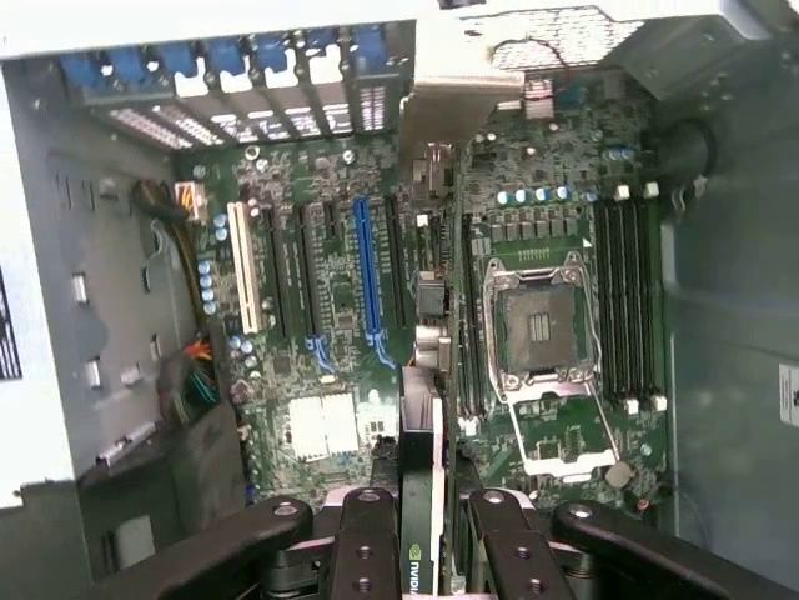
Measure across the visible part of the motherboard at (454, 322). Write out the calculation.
True size: about 31.3 cm
Edge pixels: (217, 367), (660, 283)
Apparent size = sqrt((660 - 217)^2 + (367 - 283)^2) = 451 px
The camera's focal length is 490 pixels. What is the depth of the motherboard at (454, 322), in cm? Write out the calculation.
Depth = focal length * true size / apparent size = 490 * 31.3 / 451 = 34.0 cm
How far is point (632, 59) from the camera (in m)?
0.27
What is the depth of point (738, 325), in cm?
27.7
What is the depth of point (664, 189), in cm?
33.2
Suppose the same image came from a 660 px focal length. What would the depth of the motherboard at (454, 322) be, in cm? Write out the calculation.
Depth = focal length * true size / apparent size = 660 * 31.3 / 451 = 45.8 cm
